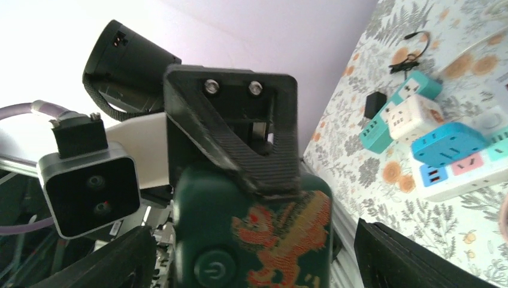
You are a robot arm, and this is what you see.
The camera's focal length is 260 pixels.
<question>Answer true or false: in the wrist camera view, the gripper is to the right of the white adapter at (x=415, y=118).</question>
<answer>false</answer>
<question>Would tapping the white adapter from the left move it closer to the middle of the image?</question>
<answer>no</answer>
